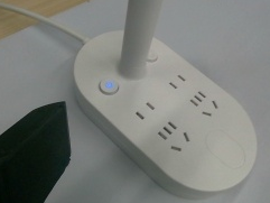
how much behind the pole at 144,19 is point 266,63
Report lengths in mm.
134

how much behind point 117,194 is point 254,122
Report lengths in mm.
53

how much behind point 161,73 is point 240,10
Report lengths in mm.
122

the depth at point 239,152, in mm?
191

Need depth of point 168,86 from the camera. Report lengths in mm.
211

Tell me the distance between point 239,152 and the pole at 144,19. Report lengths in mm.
127

